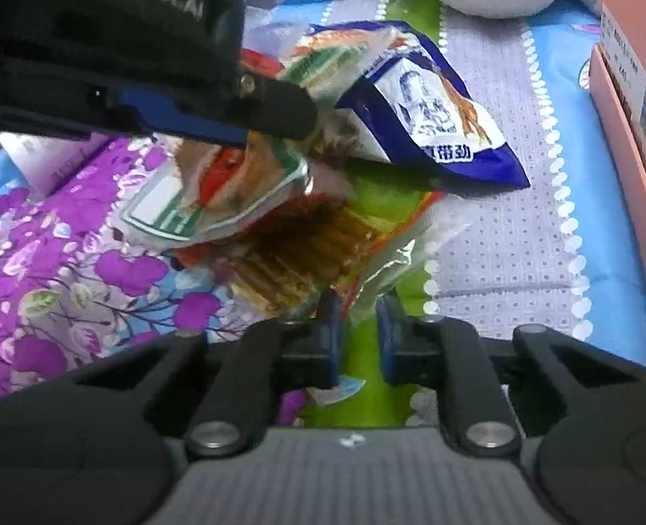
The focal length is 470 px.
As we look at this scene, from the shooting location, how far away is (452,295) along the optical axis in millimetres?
178

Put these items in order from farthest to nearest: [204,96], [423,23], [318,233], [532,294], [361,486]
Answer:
[423,23]
[318,233]
[532,294]
[204,96]
[361,486]

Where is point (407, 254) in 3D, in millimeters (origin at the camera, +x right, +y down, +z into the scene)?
(35, -3, 196)

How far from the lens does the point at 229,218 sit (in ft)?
0.64

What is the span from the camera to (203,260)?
0.759ft

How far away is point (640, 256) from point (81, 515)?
0.623ft

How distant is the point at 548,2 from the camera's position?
9.85 inches

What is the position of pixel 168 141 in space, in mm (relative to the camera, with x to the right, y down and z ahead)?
(-102, -77, 289)

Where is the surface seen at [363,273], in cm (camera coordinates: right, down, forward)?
(1.7, 0.5, 19.7)

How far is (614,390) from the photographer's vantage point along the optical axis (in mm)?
62

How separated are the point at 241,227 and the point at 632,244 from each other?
161mm

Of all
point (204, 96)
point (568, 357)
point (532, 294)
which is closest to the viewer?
point (568, 357)

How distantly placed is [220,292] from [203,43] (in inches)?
5.69

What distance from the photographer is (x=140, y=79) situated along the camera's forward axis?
91mm

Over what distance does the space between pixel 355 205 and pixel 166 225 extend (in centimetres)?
9.4

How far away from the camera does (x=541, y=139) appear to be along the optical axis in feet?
0.68

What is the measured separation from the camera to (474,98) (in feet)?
0.78

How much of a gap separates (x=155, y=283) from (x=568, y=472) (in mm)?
214

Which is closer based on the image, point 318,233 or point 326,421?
point 326,421

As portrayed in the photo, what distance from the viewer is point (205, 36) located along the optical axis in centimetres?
8.9

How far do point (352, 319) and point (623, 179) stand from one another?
0.434ft

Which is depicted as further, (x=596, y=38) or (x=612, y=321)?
(x=596, y=38)

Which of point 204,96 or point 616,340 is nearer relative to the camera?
point 204,96
